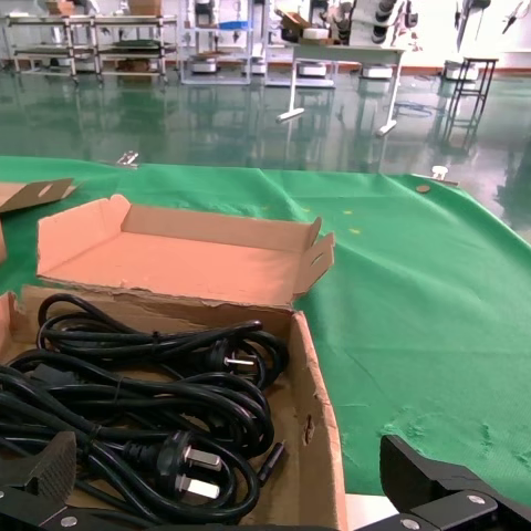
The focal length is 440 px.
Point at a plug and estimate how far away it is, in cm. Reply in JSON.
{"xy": [169, 459], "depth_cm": 22.9}
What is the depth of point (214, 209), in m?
0.575
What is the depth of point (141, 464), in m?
0.239
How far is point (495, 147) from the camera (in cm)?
288.3
